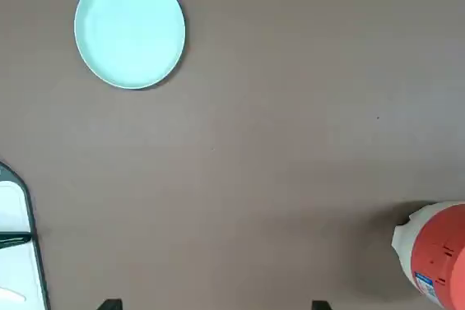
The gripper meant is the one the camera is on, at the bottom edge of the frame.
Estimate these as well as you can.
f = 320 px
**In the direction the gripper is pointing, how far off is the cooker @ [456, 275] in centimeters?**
Moving straight along its axis, the tool tip reaches the level of the cooker @ [456, 275] after 26.9 centimeters.

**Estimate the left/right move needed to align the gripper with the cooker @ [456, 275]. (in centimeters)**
To line the gripper up with the cooker @ [456, 275], it needs to move 30.2 centimeters right.

